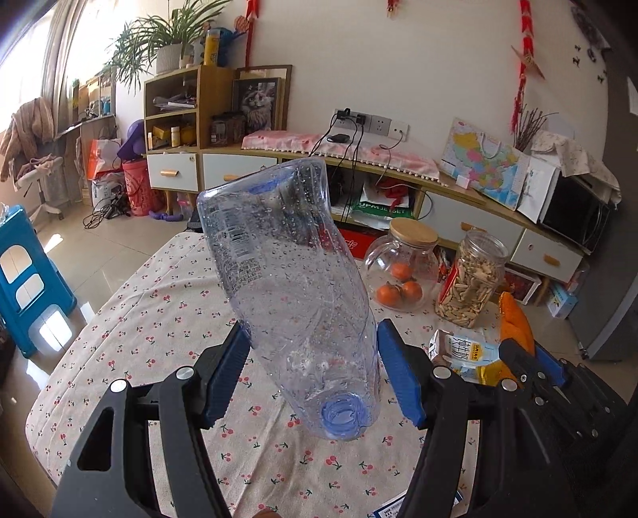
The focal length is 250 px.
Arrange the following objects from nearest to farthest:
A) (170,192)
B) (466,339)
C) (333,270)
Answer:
(333,270) < (466,339) < (170,192)

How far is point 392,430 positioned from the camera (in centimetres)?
22.7

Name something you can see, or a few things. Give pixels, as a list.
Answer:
- blue stool [24, 279]
- clear plastic bottle [278, 247]

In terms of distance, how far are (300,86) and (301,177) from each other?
1122mm

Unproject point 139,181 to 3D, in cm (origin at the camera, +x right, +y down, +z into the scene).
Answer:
(-100.8, -47.5, 109.7)

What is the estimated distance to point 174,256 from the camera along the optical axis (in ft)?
1.458

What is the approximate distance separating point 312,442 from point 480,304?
33.5cm

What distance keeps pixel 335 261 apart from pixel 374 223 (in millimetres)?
801

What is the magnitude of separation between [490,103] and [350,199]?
81.5 cm

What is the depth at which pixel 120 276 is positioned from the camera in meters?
0.837

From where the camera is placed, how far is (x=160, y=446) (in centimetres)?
17.2

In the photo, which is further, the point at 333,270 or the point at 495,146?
the point at 495,146

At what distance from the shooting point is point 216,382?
2.79 inches

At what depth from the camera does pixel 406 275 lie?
1.196 ft

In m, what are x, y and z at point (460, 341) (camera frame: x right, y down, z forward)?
(0.215, 0.114, 0.303)

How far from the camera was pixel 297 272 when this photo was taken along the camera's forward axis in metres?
0.102

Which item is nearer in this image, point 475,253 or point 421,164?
point 475,253

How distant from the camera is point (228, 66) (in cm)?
86.6
